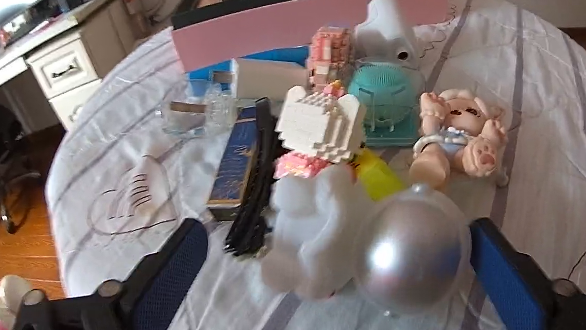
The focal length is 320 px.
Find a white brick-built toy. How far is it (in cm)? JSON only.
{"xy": [316, 126], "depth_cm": 13.7}
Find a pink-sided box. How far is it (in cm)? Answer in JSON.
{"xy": [311, 18], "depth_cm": 28.5}
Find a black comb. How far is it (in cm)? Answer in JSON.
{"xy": [254, 198], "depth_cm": 14.2}
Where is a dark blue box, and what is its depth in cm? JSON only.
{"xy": [234, 162], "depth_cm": 16.1}
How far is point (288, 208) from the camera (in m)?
0.098
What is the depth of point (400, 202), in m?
0.100
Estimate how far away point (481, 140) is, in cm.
12.3
